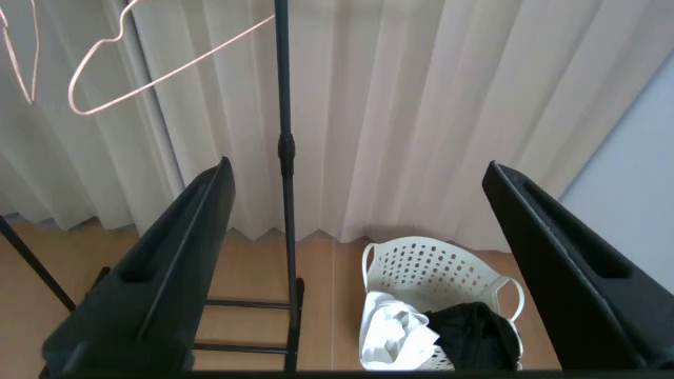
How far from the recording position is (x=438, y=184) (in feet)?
4.15

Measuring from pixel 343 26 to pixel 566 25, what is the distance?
1.858ft

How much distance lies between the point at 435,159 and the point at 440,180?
104mm

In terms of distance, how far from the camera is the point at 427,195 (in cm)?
130.6

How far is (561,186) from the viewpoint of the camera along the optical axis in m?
1.24

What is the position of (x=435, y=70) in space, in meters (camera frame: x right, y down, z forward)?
(0.275, -0.336, 0.950)

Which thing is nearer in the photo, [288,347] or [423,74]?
[423,74]

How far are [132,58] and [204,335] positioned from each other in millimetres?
907

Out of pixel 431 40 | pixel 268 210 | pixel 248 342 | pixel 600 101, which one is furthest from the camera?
pixel 268 210

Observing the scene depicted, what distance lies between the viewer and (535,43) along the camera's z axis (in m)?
0.90

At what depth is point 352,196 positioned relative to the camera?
126.8 cm

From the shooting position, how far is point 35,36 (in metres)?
0.90

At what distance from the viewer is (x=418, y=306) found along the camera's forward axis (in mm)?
1299

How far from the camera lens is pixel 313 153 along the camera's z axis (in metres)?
1.19

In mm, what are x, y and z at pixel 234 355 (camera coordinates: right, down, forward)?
(-343, 551, 1149)

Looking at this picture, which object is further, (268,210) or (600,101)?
(268,210)

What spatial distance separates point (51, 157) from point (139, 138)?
400 millimetres

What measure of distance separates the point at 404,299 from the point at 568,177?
0.73 metres

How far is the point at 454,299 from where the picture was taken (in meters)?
1.24

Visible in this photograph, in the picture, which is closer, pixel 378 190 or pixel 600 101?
pixel 600 101

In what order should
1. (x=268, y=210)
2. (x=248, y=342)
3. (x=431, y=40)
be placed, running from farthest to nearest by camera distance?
(x=268, y=210), (x=248, y=342), (x=431, y=40)

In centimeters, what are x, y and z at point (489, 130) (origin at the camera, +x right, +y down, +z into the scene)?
(48.5, -19.5, 108.9)

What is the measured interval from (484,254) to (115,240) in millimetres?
1593
